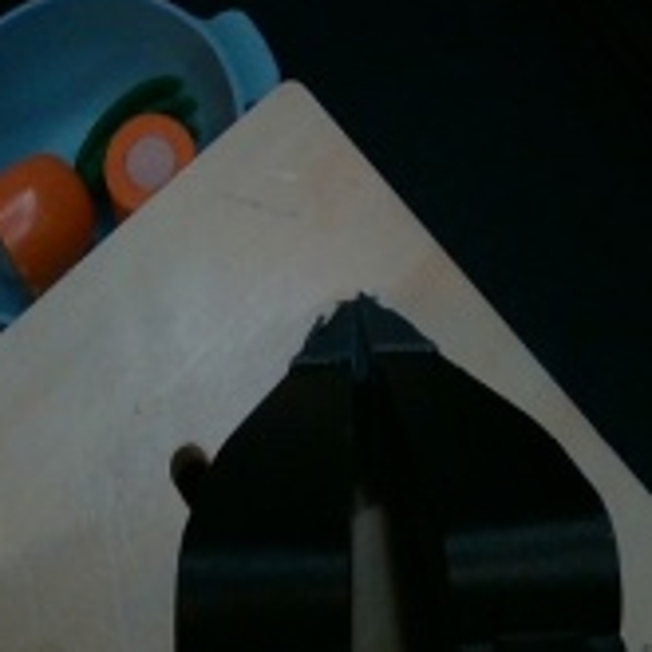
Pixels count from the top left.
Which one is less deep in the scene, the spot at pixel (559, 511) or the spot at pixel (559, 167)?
the spot at pixel (559, 511)
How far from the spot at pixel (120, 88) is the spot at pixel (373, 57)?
149 mm
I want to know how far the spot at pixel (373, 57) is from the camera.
365 mm
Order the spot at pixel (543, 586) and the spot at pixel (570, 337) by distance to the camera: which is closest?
the spot at pixel (543, 586)
